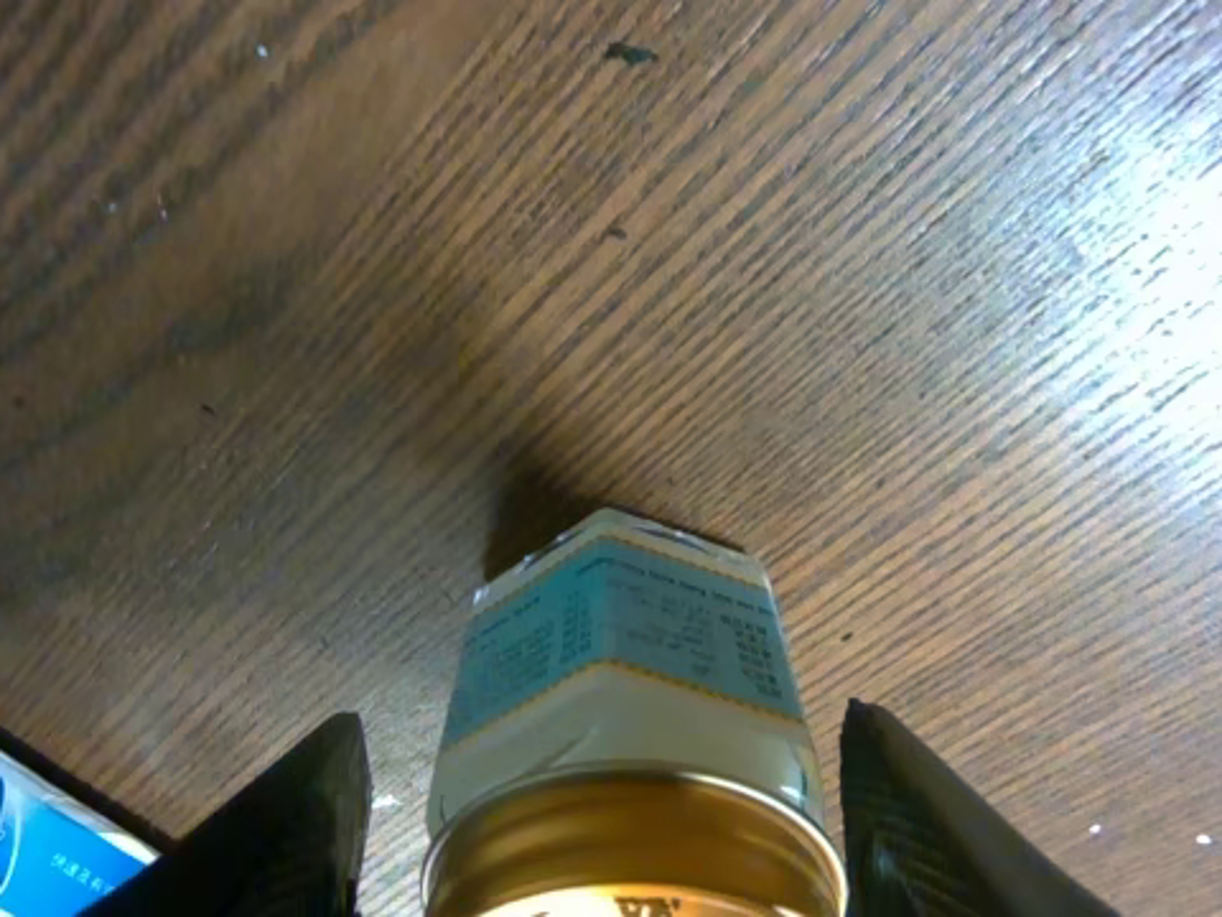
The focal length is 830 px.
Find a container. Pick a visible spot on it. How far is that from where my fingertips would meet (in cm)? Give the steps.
Where the fingertips would meet: at (571, 759), depth: about 9.5 cm
Container: at (627, 793), depth: about 6.7 cm
Ahead = object depth - fingertip depth = 6.7 - 9.5 = -2.8 cm
Right of the fingertips: about 0.5 cm
Down from the fingertips: about -0.7 cm
Straight-line distance = sqrt(ahead^2 + right^2 + down^2) = sqrt((-2.8)^2 + 0.5^2 + (-0.7)^2) = 2.9 cm
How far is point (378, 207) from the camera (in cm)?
9.0
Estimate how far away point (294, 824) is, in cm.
7.2
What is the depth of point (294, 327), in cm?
9.7
